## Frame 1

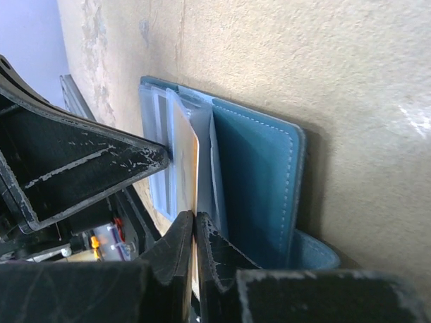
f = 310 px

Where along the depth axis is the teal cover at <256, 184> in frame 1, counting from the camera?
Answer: 5.1 in
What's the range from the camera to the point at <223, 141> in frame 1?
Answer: 5.7 in
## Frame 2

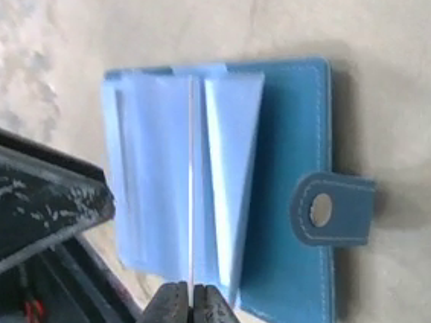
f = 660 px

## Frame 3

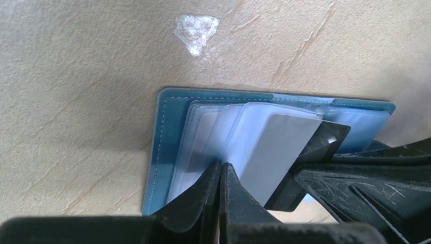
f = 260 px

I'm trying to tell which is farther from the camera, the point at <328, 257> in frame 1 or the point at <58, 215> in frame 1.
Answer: The point at <58, 215> in frame 1
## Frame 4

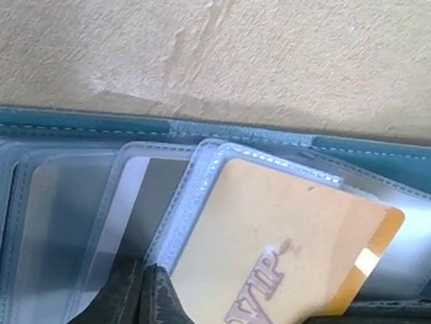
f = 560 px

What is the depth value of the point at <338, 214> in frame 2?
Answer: 8.7 in
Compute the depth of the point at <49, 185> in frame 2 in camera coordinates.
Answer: 8.8 in
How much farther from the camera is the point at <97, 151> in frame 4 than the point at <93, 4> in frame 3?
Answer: 1.5 in
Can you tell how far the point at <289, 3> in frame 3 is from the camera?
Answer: 4.1 in
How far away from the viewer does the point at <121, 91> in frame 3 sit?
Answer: 4.4 in
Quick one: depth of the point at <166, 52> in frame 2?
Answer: 12.1 in
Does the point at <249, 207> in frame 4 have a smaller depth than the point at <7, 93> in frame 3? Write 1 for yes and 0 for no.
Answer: 0
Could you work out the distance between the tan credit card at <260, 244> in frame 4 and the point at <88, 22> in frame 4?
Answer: 2.9 in
